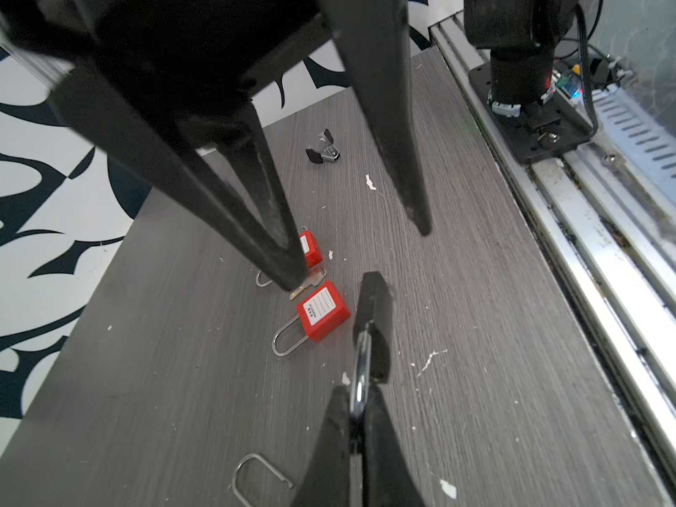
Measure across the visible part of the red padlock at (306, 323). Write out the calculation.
Physical size ≈ 4.0 cm
Endpoints: (296, 309), (320, 340)
Size in pixels = sqrt((320 - 296)^2 + (340 - 309)^2) = 39 px
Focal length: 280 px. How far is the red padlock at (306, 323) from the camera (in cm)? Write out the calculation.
Depth = focal length * physical size / size in pixels = 280 * 4.0 / 39 = 28.7 cm
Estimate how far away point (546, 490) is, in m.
0.176
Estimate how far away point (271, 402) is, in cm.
27.6
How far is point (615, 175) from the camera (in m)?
0.259
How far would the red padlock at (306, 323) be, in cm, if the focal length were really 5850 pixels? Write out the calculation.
Depth = focal length * physical size / size in pixels = 5850 * 4.0 / 39 = 600.0 cm
